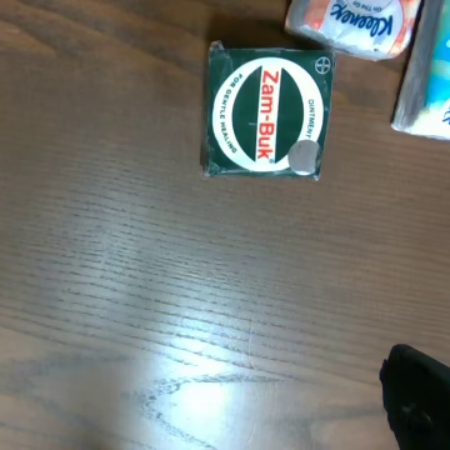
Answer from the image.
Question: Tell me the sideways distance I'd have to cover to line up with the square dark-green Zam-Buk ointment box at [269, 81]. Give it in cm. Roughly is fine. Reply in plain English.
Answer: Approximately 4cm to the right.

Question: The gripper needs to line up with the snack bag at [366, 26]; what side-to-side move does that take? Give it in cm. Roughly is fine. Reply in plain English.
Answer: I'd say 9cm to the right.

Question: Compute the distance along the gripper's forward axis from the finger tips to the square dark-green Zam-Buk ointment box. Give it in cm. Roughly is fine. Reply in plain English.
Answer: 14cm or so.

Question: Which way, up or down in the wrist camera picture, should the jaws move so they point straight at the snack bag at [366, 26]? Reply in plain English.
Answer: The answer is up.

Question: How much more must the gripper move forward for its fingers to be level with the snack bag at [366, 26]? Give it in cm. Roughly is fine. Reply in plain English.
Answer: Roughly 14cm ahead of the tips.

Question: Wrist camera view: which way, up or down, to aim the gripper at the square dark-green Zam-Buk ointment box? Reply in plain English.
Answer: It has to go up to point at the square dark-green Zam-Buk ointment box.

